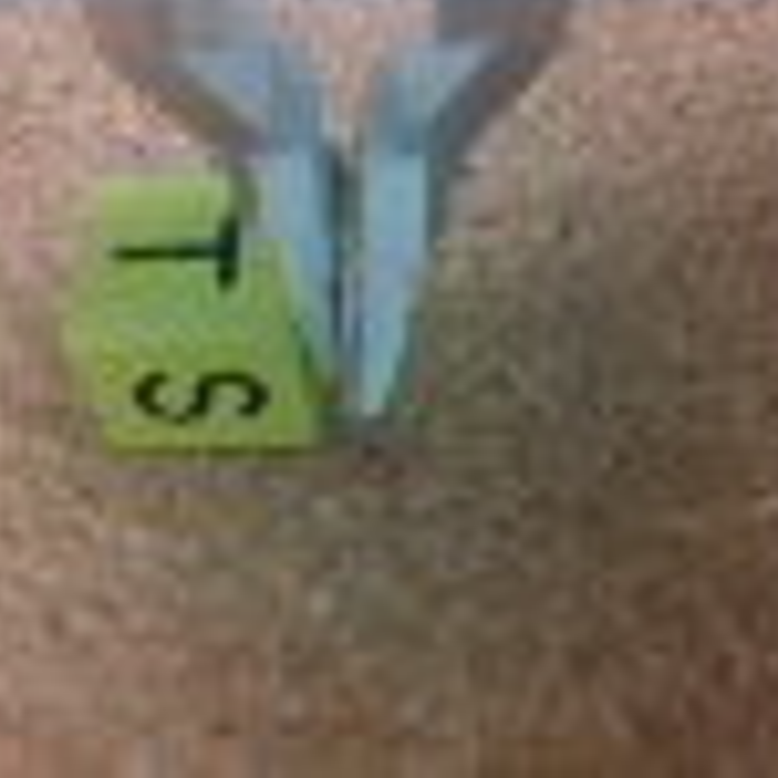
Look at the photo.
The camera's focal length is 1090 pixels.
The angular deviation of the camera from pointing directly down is 29°.
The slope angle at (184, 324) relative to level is 11°.
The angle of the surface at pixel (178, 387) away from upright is 1°.
